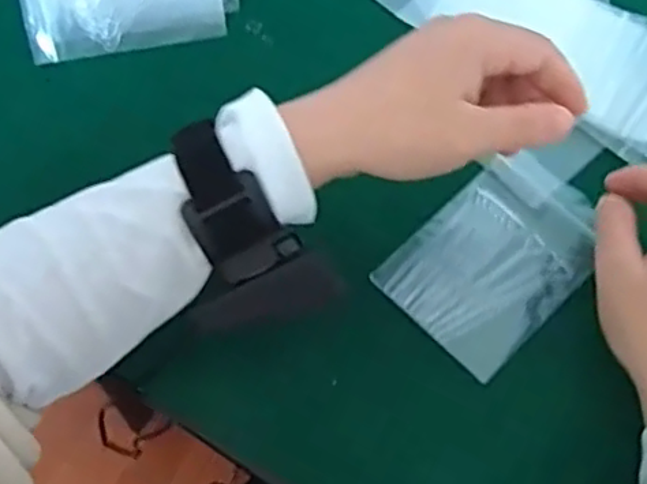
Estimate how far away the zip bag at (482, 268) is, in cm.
42.6
